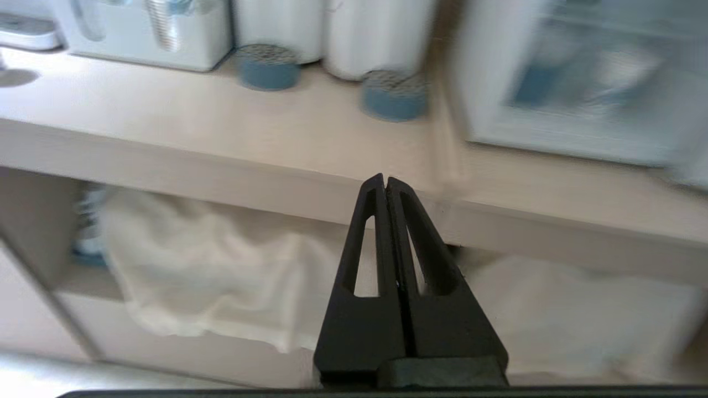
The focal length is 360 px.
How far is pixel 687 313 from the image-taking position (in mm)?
737

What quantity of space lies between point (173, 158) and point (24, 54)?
0.437 metres

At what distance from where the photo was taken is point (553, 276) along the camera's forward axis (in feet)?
2.467

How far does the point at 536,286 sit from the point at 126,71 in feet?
3.045

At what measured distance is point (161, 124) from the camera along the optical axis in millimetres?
557

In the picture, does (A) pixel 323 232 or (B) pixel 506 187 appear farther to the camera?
(A) pixel 323 232

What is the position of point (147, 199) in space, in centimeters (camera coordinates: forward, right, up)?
(83.3, -47.9, 0.5)

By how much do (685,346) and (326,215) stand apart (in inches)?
41.21

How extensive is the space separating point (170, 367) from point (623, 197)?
1.205 metres

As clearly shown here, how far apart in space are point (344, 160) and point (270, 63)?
0.261m

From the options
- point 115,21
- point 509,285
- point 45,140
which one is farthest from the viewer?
point 509,285

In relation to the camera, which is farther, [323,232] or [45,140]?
[323,232]

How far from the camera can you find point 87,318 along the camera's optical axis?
0.920m

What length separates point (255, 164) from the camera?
0.517m

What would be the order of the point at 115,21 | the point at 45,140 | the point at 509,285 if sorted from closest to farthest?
the point at 45,140 → the point at 115,21 → the point at 509,285

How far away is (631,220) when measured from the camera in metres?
0.523

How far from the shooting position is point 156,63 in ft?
2.291

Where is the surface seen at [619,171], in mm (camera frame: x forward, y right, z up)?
(614, 452, 52)

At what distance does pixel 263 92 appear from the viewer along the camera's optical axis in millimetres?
672

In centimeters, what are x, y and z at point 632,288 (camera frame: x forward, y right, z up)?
(73.0, 56.5, -17.7)

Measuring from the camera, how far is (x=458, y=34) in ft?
2.428

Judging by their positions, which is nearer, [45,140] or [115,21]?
[45,140]

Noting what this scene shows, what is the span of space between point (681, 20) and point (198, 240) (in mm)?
1001
